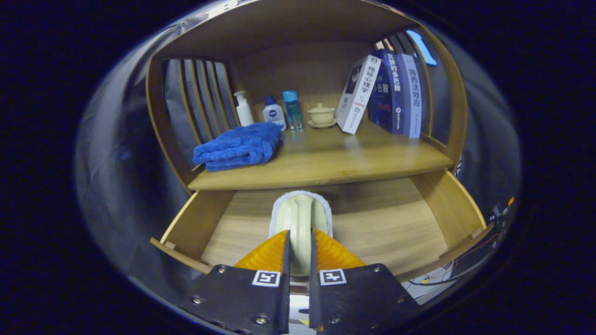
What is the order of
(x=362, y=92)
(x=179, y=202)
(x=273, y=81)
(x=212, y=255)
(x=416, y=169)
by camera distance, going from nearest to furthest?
(x=416, y=169), (x=212, y=255), (x=362, y=92), (x=273, y=81), (x=179, y=202)

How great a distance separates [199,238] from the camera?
237 mm

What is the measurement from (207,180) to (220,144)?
8.8 cm

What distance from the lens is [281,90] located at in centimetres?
44.4

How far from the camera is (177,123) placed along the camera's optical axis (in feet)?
1.545

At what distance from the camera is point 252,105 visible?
0.478m

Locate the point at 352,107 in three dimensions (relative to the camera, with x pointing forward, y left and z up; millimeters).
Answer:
(309, -119, 176)

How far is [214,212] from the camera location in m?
0.303

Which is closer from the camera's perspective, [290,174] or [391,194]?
[290,174]

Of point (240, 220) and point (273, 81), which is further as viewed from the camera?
point (273, 81)

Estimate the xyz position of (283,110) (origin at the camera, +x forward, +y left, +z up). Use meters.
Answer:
(0.479, 0.059, 0.247)

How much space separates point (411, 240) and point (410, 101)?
324 millimetres

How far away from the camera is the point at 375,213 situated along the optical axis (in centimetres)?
26.7

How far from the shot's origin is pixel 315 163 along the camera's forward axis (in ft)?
0.852

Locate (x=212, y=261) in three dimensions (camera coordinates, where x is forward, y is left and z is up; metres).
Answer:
(0.215, 0.177, -0.200)

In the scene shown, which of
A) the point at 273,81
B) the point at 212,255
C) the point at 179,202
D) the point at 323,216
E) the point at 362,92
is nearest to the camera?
the point at 323,216

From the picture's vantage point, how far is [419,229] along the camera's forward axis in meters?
0.203

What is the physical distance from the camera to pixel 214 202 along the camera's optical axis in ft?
1.016

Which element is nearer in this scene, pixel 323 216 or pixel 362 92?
pixel 323 216

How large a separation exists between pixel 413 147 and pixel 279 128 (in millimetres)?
315

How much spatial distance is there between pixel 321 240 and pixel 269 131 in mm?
265

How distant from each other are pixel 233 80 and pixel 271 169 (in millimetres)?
451

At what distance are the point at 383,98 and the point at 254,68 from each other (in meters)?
0.431
